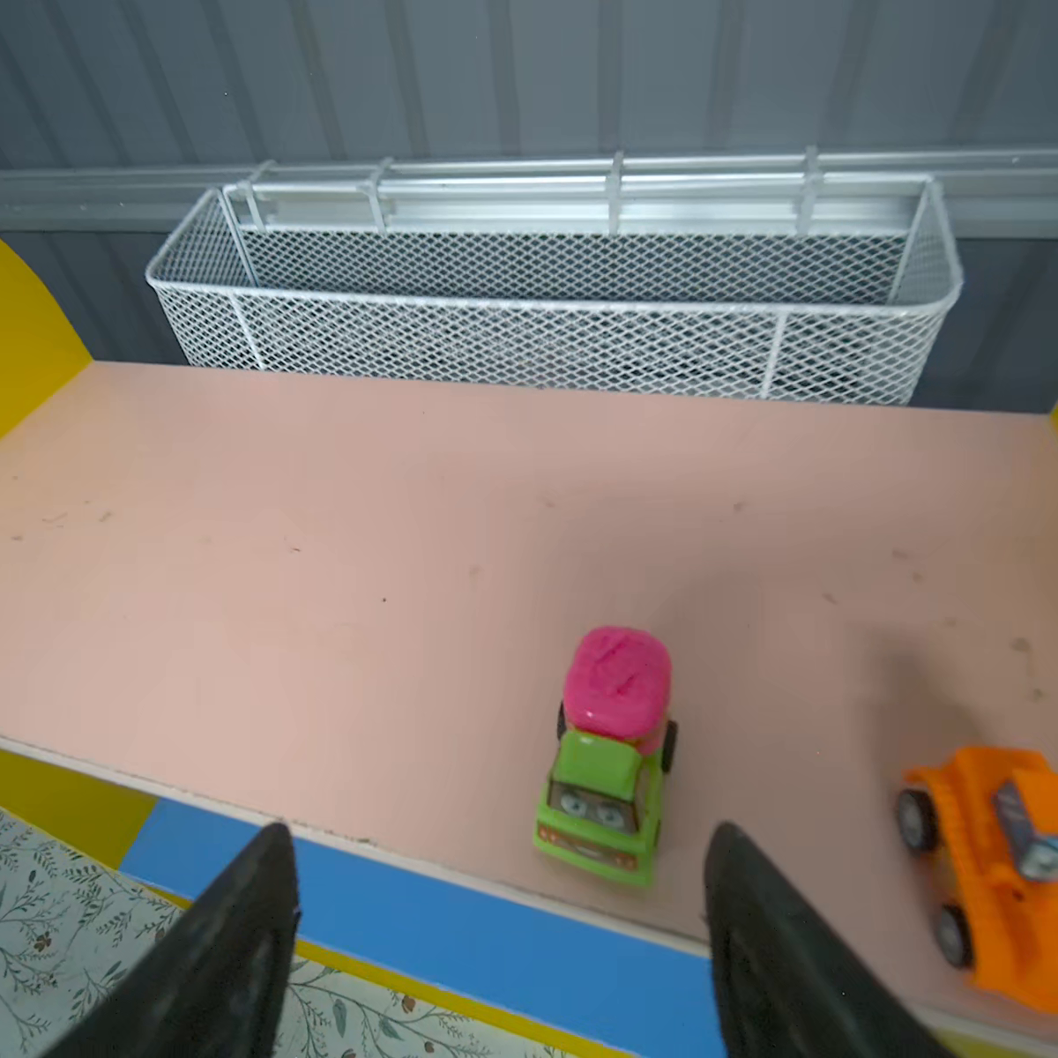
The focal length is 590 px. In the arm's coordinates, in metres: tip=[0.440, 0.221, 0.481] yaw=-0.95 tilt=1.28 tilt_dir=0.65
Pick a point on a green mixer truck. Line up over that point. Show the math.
Green mixer truck: pixel (606, 778)
Where the gripper would land: (526, 961)
Offset right in the picture ~ 0.021 m
Offset up in the picture ~ 0.026 m
Picture right, in the arm's axes = (cos(yaw), sin(yaw)) = (cos(-0.95), sin(-0.95)) = (0.582, -0.813)
Picture up, in the arm's axes = (-sin(yaw), cos(yaw)) = (0.813, 0.582)
Move = offset right * picture right + offset up * picture up = 0.021 * (0.582, -0.813) + 0.026 * (0.813, 0.582) = (0.033, -0.002) m
New position = tip + move = (0.440, 0.221) + (0.033, -0.002) = (0.473, 0.219) m
Length of the move = sqrt(0.033**2 + (-0.002)**2) = 0.033 m
Already lined up (within 0.02 m)? 0.033 >= 0.02, so no
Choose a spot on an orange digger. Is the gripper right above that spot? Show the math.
Orange digger: pixel (1014, 860)
Where the gripper would land: (526, 961)
Offset right in the picture ~ 0.101 m
Offset up in the picture ~ 0.008 m
Picture right, in the arm's axes = (cos(yaw), sin(yaw)) = (cos(-0.95), sin(-0.95)) = (0.582, -0.813)
Picture up, in the arm's axes = (-sin(yaw), cos(yaw)) = (0.813, 0.582)
Move = offset right * picture right + offset up * picture up = 0.101 * (0.582, -0.813) + 0.008 * (0.813, 0.582) = (0.065, -0.077) m
New position = tip + move = (0.440, 0.221) + (0.065, -0.077) = (0.505, 0.144) m
Length of the move = sqrt(0.065**2 + (-0.077)**2) = 0.101 m
Lined up (within 0.02 m)? 0.101 >= 0.02, so no
